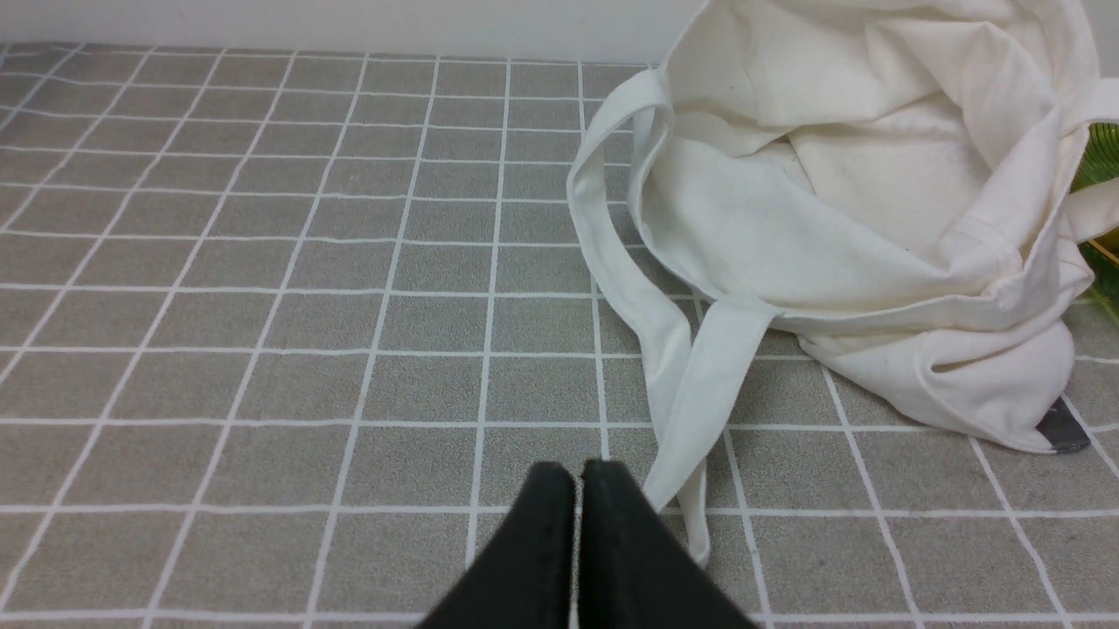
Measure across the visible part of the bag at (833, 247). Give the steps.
Actual span ≈ 17.2 cm
Edges: (612, 306), (1069, 185)
Apparent span = √((1069 - 612)² + (306 - 185)²) = 473 px
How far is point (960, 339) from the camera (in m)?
0.29
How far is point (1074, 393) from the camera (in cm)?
32.7
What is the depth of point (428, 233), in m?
0.38
